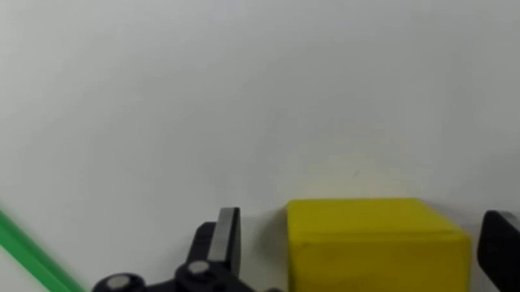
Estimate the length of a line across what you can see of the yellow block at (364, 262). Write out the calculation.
True size ≈ 5.4 cm
Edges: (288, 263), (471, 261)
Size in pixels = √((471 - 288)² + (263 - 261)²) = 183 px
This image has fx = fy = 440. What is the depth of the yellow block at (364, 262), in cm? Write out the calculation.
Depth = focal length · true size / size in pixels = 440 · 5.4 / 183 = 13.0 cm
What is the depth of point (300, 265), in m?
0.132
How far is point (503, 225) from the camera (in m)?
0.148
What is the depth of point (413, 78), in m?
0.160
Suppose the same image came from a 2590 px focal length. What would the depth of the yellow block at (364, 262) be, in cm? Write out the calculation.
Depth = focal length · true size / size in pixels = 2590 · 5.4 / 183 = 76.4 cm
